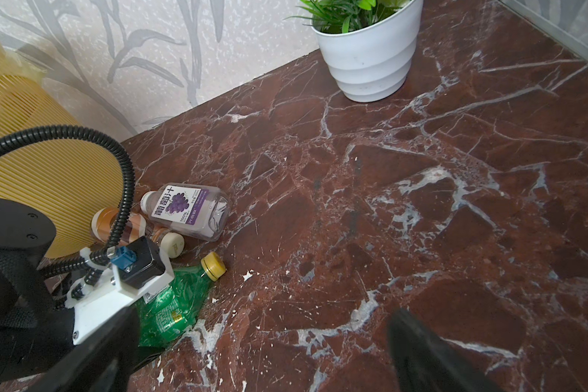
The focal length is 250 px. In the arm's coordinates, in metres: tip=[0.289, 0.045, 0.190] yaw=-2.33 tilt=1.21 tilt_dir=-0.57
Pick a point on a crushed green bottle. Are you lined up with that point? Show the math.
Crushed green bottle: at (167, 315)
Where the gripper would land if lowered straight down: (349, 365)
Error right in the image ≈ -0.193 m
Error up in the image ≈ 0.051 m
Image right, in the arm's axes = (cos(yaw), sin(yaw)) = (cos(-2.33), sin(-2.33)) = (-0.688, -0.725)
Image up, in the arm's axes = (-sin(yaw), cos(yaw)) = (0.725, -0.688)
Move = error right × image right + error up × image up = -0.193 × (-0.688, -0.725) + 0.051 × (0.725, -0.688) = (0.170, 0.105) m
Goal = tip + move = (0.289, 0.045) + (0.170, 0.105) = (0.459, 0.150) m
Distance to move = √(0.170² + 0.105²) = 0.200 m
Lined up (within 0.02 m)? 0.200 ≥ 0.02, so no
